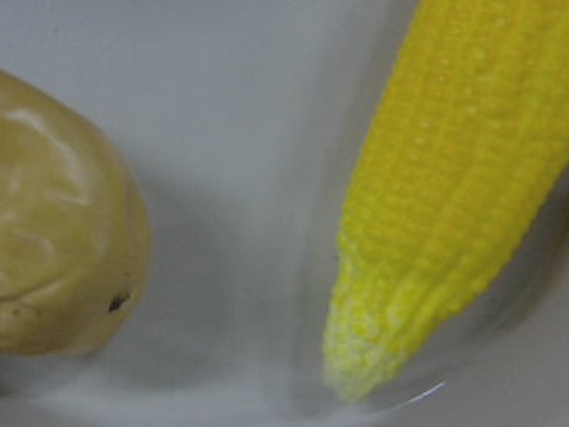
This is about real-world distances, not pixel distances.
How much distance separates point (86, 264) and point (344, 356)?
0.071 m

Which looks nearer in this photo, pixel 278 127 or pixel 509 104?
pixel 509 104

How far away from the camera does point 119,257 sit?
0.139m

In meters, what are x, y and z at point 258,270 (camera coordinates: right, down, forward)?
(-0.007, 0.016, 0.193)

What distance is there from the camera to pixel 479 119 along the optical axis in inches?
6.41

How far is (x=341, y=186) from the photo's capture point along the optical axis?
7.76 inches

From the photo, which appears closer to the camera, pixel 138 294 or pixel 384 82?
pixel 138 294

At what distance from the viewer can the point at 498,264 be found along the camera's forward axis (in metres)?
0.171

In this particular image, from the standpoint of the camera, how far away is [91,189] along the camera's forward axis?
13.6 cm

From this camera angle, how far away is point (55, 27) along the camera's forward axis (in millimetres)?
187

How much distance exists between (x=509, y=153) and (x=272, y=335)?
0.077 meters

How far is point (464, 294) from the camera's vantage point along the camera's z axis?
172mm

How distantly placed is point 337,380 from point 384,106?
0.243ft

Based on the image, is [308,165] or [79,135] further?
[308,165]

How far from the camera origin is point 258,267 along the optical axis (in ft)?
0.634

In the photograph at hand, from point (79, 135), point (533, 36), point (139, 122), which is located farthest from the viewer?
point (139, 122)

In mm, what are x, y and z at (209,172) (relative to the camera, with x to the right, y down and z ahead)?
(-21, -11, 192)

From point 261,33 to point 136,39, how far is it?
3.5 centimetres

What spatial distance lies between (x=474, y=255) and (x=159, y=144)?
0.086 meters

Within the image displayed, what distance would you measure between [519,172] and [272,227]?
6.5 centimetres

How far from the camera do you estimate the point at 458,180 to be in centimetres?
16.5

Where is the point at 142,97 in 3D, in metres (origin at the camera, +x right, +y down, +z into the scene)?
(-0.039, -0.032, 0.190)

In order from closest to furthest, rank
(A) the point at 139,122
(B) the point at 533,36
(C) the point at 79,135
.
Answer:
(C) the point at 79,135 → (B) the point at 533,36 → (A) the point at 139,122
